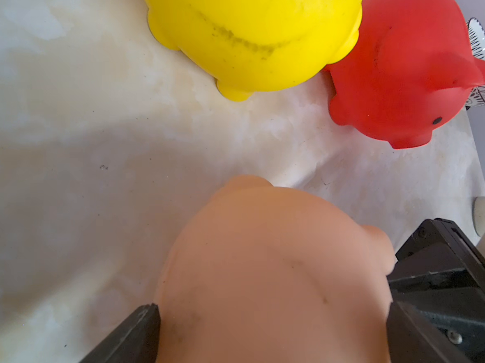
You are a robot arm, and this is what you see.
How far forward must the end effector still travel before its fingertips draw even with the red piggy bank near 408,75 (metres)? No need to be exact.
0.13 metres
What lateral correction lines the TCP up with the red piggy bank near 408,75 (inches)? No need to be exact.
right by 4 inches
